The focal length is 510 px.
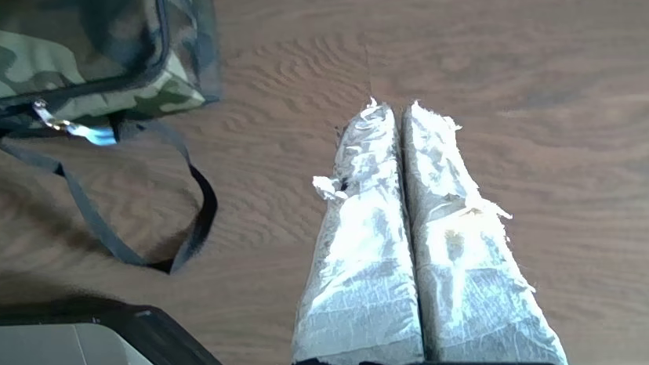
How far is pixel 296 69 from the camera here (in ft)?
2.20

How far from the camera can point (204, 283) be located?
0.67 meters

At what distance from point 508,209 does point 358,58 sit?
0.27 m

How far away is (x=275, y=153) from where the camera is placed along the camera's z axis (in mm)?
665

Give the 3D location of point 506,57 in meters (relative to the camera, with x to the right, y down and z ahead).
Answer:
(0.233, -0.160, 0.630)

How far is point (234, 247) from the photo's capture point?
26.11 inches

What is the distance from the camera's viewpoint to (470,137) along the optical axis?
62.5 cm

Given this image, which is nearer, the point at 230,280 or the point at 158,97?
the point at 158,97

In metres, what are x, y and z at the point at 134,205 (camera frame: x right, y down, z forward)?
(-0.249, 0.030, 0.687)

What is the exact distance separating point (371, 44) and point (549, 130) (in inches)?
9.86

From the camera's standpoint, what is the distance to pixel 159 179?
2.248ft

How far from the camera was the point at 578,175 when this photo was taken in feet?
1.99

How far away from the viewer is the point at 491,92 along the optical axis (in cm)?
63.0

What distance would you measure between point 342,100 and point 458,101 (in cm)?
15.0

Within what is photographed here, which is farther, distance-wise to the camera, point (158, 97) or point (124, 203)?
point (124, 203)

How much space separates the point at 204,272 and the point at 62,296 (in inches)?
7.65

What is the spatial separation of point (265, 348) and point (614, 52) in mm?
573

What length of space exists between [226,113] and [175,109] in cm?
7.1

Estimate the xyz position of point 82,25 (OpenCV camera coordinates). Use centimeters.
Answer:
(-24.3, -15.8, 51.6)

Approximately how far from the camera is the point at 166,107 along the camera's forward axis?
61.6 centimetres
